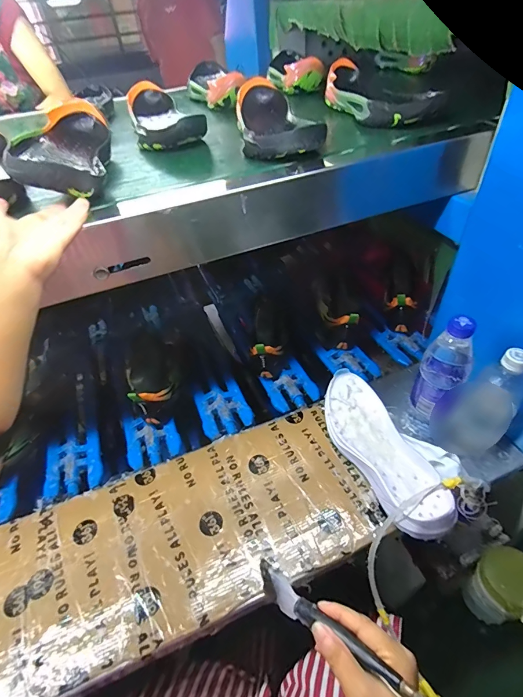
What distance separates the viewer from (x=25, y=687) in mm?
421

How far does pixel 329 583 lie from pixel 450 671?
909 mm

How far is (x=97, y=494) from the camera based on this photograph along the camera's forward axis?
22.68 inches

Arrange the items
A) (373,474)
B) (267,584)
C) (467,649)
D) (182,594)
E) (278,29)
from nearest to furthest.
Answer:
(267,584), (182,594), (373,474), (278,29), (467,649)

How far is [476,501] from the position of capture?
479mm

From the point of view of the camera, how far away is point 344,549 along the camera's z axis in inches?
19.54

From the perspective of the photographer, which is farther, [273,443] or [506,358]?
[273,443]

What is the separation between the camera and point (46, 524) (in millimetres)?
549

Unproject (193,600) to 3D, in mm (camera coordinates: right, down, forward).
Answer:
(-87, 320, 466)

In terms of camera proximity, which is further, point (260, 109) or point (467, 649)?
point (467, 649)

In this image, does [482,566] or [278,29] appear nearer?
[482,566]

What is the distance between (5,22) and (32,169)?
3.726ft

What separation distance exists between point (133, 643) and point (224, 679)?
9.41 inches

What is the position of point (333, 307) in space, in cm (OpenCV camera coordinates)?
(15.5, -8.9, 79.5)

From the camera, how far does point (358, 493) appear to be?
1.795ft

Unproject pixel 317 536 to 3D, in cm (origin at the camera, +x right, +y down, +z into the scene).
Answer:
(7.8, 26.3, 51.1)

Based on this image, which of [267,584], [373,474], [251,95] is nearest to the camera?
[267,584]

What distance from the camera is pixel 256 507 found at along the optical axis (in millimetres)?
544

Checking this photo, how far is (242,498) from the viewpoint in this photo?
555 millimetres

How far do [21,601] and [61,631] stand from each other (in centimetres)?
7.6

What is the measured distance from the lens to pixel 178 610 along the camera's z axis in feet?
1.510

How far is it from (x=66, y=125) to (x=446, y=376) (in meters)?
0.657

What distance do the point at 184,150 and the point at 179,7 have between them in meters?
1.835
